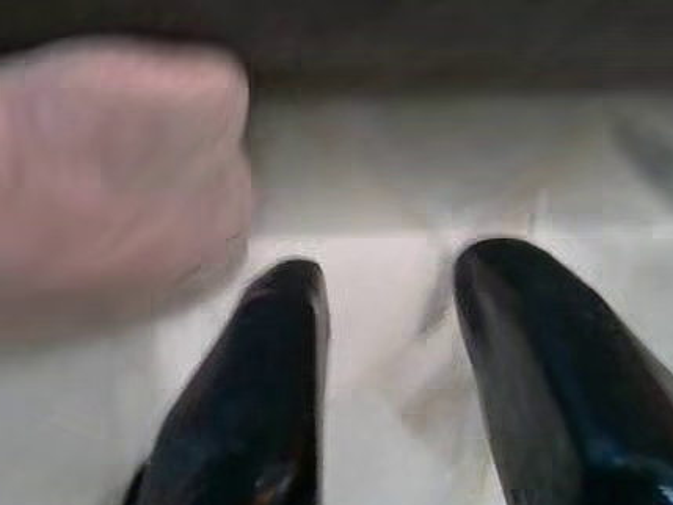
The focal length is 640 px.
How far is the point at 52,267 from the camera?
1.609 feet

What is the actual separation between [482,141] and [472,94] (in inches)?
2.58

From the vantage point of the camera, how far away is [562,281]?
0.082m

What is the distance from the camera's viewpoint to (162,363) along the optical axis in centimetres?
64.7

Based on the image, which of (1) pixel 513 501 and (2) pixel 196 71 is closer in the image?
(1) pixel 513 501

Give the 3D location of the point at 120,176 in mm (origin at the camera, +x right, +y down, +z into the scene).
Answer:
(-149, -53, 424)

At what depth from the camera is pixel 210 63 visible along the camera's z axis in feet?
1.347

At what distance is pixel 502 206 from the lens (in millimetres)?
806

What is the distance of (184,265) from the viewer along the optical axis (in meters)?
0.558

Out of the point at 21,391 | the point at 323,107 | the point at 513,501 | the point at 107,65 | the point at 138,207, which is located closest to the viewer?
the point at 513,501

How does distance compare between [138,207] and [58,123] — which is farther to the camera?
[138,207]

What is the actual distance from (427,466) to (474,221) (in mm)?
302

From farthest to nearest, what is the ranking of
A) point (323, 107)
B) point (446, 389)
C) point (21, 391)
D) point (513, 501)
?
point (323, 107), point (446, 389), point (21, 391), point (513, 501)

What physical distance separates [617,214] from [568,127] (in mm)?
129

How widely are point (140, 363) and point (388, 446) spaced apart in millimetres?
276

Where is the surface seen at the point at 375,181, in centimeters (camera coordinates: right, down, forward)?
(4.8, -8.9, 78.3)

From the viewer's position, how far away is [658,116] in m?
0.855

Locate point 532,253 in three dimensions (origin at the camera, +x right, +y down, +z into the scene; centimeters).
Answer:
(2.8, 0.0, 9.0)

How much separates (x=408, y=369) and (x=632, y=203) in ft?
1.276

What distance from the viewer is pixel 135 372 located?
642mm

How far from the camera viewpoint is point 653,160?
84.5cm

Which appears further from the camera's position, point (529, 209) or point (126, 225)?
point (529, 209)

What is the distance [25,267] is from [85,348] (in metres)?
0.180
